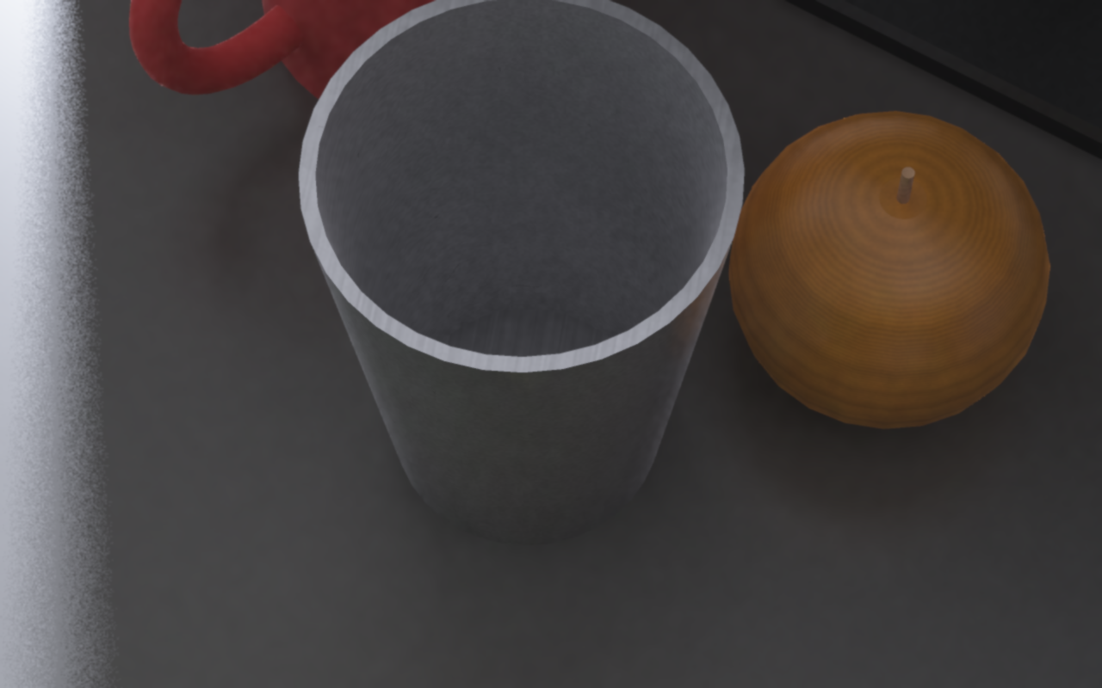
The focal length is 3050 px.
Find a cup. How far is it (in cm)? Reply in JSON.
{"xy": [523, 248], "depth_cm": 62.9}
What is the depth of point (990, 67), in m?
0.67
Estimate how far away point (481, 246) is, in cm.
62.6
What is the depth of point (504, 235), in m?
0.62
